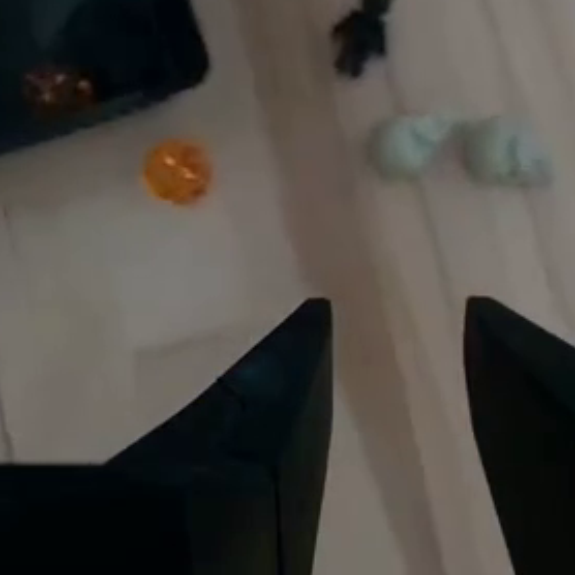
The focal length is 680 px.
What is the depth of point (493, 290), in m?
0.245
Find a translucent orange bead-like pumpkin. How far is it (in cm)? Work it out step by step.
Location: (180, 170)
Opposite edges: (143, 172), (212, 172)
Apparent size = 212 - 143 = 69 px
Real size ≈ 2.3 cm
Distance from the camera = focal length · real size / apparent size = 680 · 2.3 / 69 = 22.7 cm
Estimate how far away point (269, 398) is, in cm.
7.1
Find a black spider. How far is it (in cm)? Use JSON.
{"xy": [358, 32], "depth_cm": 24.2}
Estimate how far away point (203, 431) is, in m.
0.064
